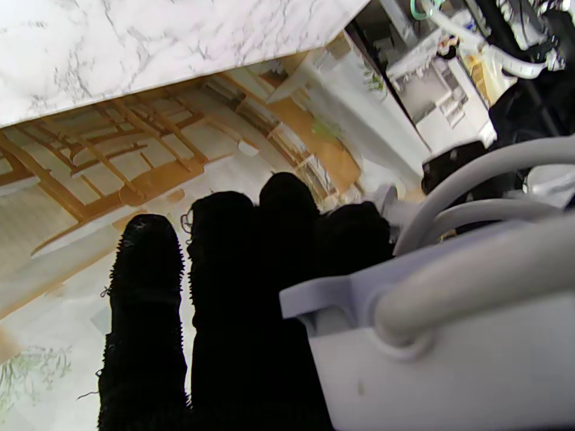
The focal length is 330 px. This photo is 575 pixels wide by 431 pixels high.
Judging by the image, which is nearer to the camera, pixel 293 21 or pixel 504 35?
pixel 293 21

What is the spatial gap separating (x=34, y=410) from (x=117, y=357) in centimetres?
47.7

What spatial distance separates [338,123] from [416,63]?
198.4cm

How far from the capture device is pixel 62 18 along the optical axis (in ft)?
0.976

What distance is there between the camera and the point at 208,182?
0.710 m

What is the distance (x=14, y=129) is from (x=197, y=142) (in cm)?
31.6

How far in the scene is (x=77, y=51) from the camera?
0.344 meters

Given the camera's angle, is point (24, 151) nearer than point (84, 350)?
No

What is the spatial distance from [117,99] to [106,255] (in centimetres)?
40.0

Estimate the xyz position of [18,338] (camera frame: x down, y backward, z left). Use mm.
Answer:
(164, -455, 357)

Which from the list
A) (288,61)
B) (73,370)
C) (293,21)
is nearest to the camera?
(73,370)

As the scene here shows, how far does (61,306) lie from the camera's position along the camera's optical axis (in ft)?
1.612

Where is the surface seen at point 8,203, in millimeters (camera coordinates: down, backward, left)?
(-19, -528, 426)

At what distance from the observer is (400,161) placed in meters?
1.198

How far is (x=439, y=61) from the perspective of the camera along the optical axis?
9.237 feet

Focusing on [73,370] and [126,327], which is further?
[73,370]

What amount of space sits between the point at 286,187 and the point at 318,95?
1.148 metres

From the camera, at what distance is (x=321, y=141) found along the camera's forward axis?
98.7 cm

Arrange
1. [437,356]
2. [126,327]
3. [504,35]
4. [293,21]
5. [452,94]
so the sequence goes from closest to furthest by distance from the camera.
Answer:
[437,356] < [126,327] < [293,21] < [504,35] < [452,94]

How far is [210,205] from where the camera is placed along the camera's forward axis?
10.2cm

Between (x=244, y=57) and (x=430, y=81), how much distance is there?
107.03 inches

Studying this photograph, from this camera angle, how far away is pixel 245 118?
883mm

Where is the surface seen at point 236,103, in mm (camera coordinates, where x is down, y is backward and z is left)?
(-307, -914, 138)
